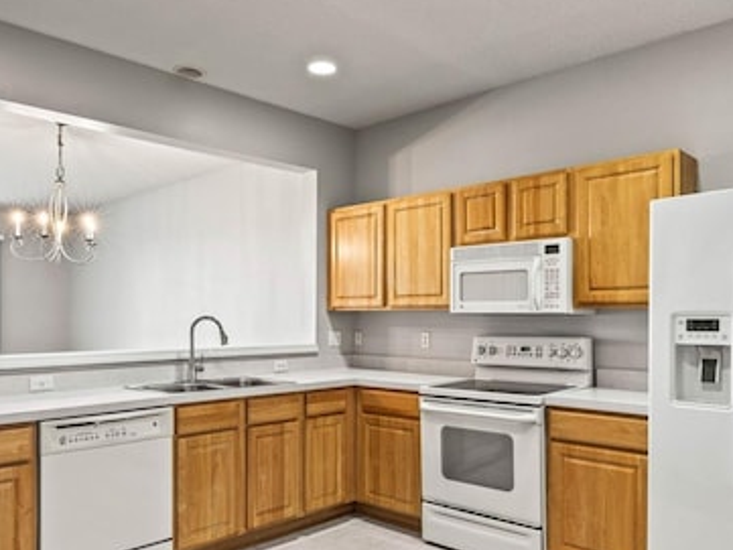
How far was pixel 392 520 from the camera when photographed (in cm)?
388

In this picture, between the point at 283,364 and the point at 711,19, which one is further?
the point at 283,364

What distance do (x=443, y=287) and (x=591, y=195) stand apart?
1.07 meters

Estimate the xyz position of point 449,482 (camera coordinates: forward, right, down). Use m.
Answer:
(3.44, 0.46, 1.16)

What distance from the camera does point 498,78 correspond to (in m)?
3.95

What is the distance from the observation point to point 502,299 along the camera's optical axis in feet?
11.8

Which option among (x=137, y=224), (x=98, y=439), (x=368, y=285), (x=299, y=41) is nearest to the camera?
(x=98, y=439)

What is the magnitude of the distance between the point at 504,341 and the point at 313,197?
181 centimetres

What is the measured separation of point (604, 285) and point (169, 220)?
5087 mm

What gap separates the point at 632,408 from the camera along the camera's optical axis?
2795 mm

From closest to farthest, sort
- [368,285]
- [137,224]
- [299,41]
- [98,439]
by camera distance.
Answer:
[98,439]
[299,41]
[368,285]
[137,224]

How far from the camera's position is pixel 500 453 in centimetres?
324

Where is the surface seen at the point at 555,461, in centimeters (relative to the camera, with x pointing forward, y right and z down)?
(307, 94, 93)

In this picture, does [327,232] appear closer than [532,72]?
No

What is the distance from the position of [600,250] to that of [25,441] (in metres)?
2.86

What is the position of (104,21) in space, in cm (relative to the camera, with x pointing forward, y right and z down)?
(315, -126, -121)

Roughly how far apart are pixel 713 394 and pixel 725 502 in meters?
0.40

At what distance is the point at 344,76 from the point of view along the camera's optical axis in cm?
391

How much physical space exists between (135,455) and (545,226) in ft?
8.01

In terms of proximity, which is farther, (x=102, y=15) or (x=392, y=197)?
(x=392, y=197)

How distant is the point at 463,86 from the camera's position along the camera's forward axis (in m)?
4.09

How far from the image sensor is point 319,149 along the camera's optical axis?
475 cm

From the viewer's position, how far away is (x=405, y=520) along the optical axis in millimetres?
3797
